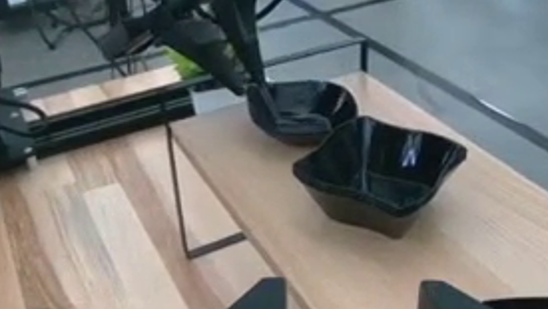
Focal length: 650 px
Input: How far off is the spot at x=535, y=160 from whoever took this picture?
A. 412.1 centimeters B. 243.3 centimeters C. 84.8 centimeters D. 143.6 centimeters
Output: B.
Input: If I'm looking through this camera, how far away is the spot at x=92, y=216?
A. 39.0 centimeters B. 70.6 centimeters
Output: B.
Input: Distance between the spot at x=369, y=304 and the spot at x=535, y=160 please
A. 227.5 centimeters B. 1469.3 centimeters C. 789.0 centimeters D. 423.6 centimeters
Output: A.
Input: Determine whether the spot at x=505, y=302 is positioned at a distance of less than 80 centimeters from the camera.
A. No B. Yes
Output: B.
